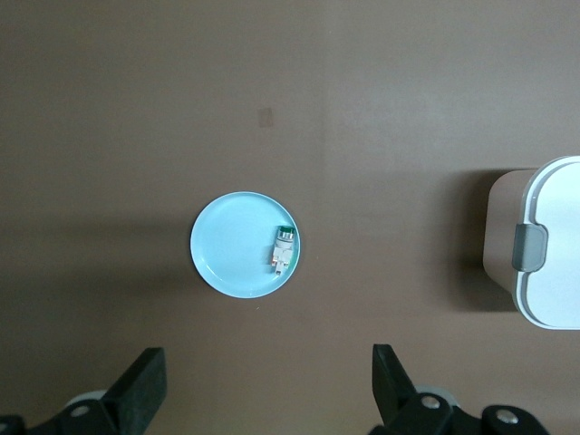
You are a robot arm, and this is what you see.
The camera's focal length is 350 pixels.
How far is the surface at (93, 376) located from the surface at (526, 15)?
A) 0.97 m
B) 0.50 m

A)

what depth is the surface at (93, 376) at
A) 1.10 m
B) 0.64 m
C) 1.89 m
D) 0.38 m

B)

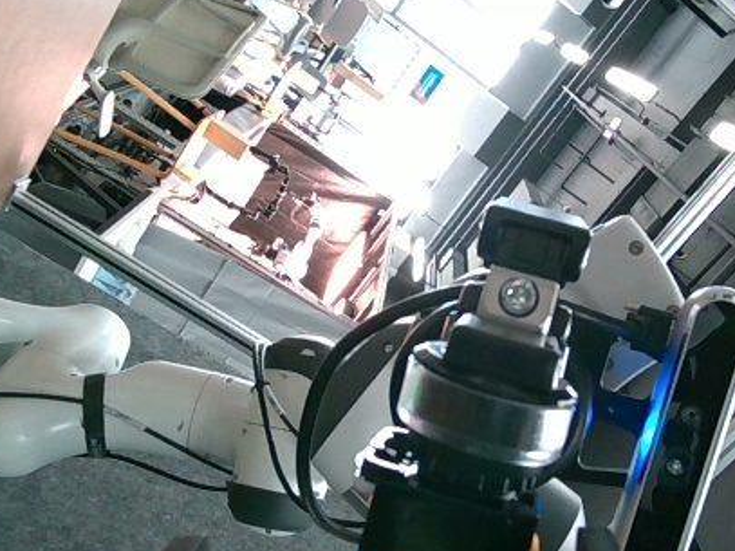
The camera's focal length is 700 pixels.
How far is the surface at (654, 360) located from the surface at (210, 443)?
A) 0.11 m
B) 0.24 m
C) 1.10 m
D) 0.51 m

D)

what depth is the surface at (651, 447) at
A) 0.42 m
B) 0.13 m
C) 0.23 m

C)

